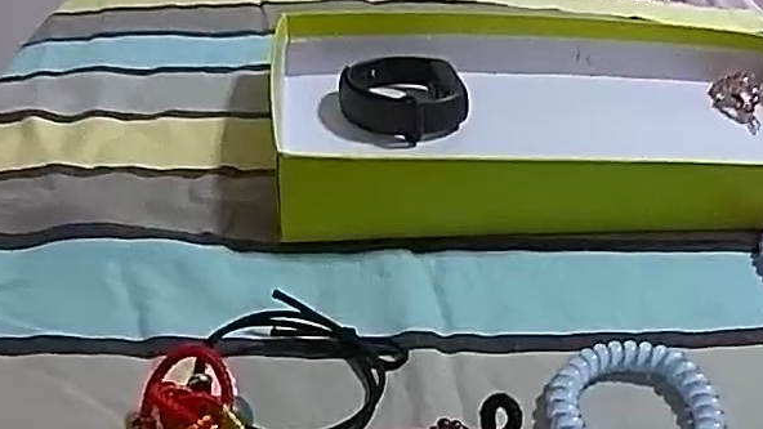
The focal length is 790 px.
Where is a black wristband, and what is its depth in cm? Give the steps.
Position in the image: (419, 104)
Edges: (339, 100), (468, 100)
Size in pixels = 468 - 339 = 129 px
Real size ~ 5.5 cm
Depth = focal length * real size / size in pixels = 790 * 5.5 / 129 = 33.7 cm
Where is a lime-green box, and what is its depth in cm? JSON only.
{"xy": [590, 128], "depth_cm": 36.0}
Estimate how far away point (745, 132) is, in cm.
38.2
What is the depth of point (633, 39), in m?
0.409
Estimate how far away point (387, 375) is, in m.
0.226
